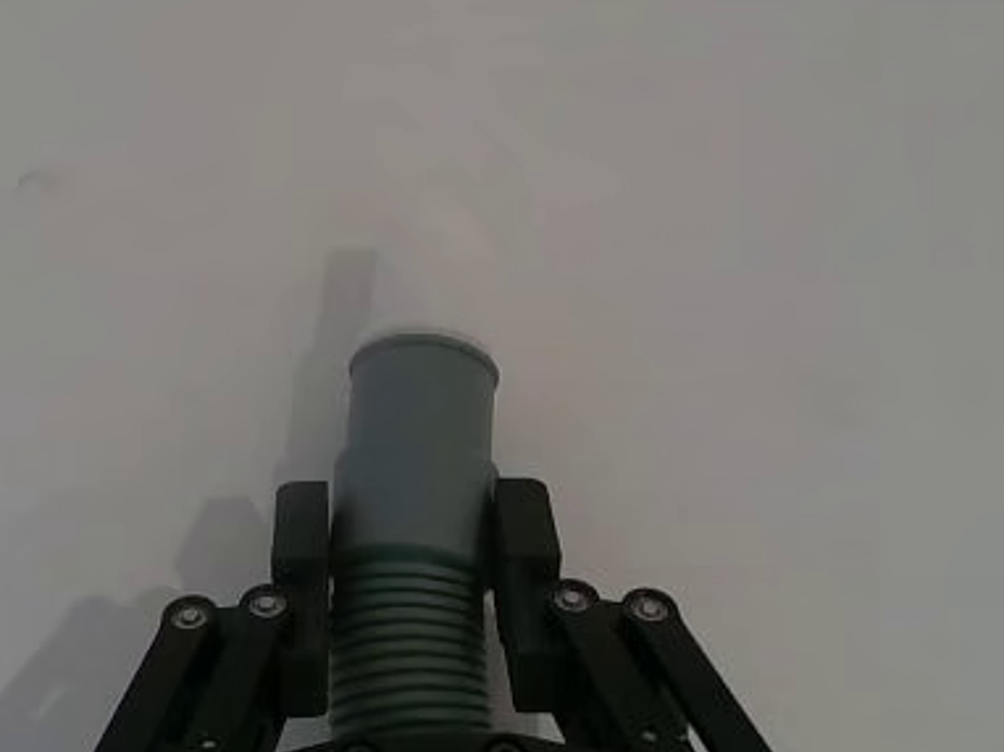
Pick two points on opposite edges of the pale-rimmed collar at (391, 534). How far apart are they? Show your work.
Physical size: about 2.3 cm
Edge pixels: (333, 533), (485, 538)
Size in the image = sqrt((485 - 333)^2 + (538 - 533)^2) = 152 px
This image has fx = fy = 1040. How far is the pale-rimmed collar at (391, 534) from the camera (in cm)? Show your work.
Distance from the camera = focal length * physical size / size in the image = 1040 * 2.3 / 152 = 15.7 cm
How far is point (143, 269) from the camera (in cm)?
21.2
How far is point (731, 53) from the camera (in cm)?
22.1
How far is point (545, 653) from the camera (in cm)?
14.3
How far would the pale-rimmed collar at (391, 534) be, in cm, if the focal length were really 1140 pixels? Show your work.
Distance from the camera = focal length * physical size / size in the image = 1140 * 2.3 / 152 = 17.2 cm
